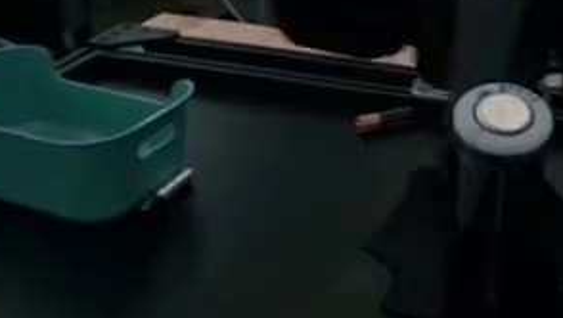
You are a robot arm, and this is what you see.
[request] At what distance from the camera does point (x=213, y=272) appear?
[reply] ~345 mm
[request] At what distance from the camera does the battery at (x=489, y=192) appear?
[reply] ~83 mm
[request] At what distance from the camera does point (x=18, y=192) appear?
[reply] ~386 mm
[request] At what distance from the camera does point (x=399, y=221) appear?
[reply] ~84 mm
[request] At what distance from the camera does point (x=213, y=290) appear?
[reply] ~333 mm
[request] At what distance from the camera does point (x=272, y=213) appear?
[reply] ~389 mm
